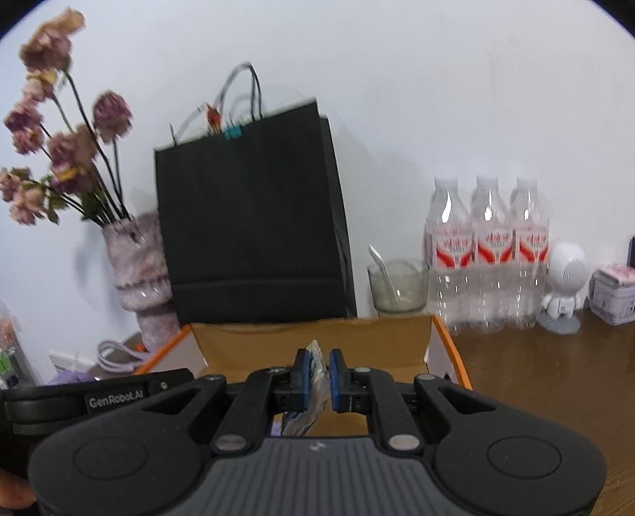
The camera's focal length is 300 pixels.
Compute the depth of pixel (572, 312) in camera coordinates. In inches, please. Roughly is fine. Close to 13 inches.
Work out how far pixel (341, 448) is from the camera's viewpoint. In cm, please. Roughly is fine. 5 centimeters, roughly.
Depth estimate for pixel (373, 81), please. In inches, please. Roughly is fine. About 14 inches.
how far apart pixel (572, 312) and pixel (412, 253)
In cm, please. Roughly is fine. Around 29 centimeters.
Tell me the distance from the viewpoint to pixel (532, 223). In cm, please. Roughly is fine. It's about 32 centimeters away.
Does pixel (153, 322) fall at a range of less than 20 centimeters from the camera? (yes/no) no
